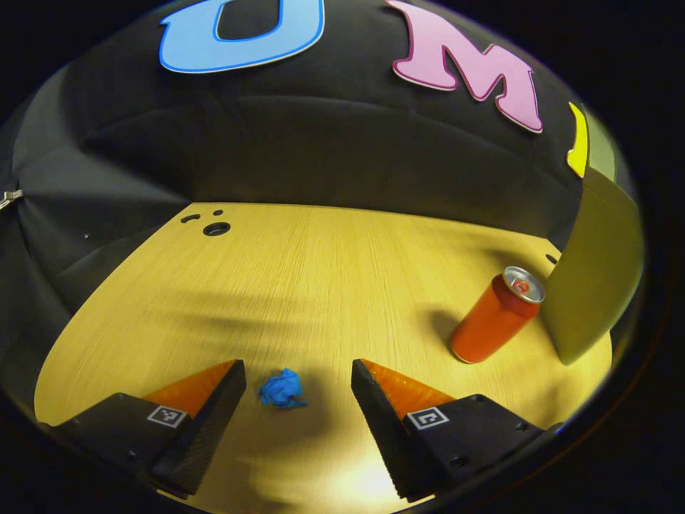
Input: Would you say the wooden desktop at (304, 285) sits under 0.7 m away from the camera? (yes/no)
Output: yes
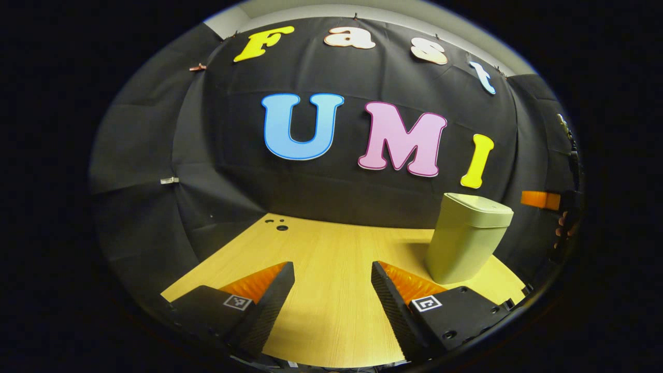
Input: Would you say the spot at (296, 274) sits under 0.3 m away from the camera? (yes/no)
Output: no
